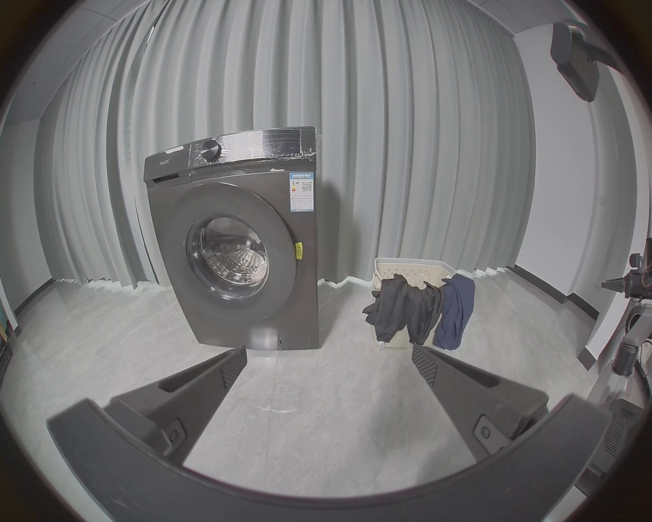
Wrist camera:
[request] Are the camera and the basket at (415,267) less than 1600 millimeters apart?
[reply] Yes.
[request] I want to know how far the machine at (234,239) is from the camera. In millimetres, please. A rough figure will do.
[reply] 609
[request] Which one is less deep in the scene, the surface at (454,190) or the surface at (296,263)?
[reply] surface at (296,263)
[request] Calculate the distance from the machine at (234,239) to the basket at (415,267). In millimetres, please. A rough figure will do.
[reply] 815
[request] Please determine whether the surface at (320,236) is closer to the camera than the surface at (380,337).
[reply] No.
